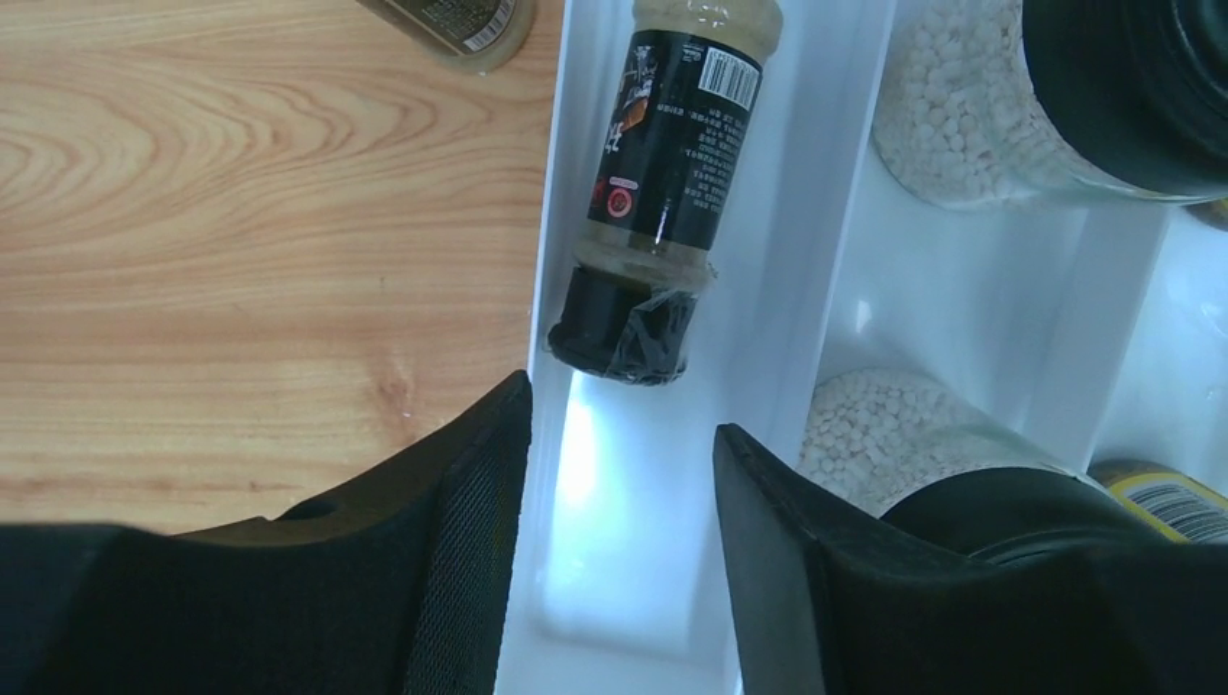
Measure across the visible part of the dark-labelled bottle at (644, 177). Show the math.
True size: about 3.5 cm
Edge pixels: (599, 165), (725, 199)
Apparent size = sqrt((725 - 599)^2 + (199 - 165)^2) = 131 px
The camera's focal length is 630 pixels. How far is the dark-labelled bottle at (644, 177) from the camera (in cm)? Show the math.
Distance from the camera = focal length * true size / apparent size = 630 * 3.5 / 131 = 16.8 cm
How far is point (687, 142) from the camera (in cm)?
15.9
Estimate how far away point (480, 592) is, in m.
0.091
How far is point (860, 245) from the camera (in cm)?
19.7
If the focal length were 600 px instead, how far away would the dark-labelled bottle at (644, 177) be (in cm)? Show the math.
Distance from the camera = focal length * true size / apparent size = 600 * 3.5 / 131 = 16.0 cm
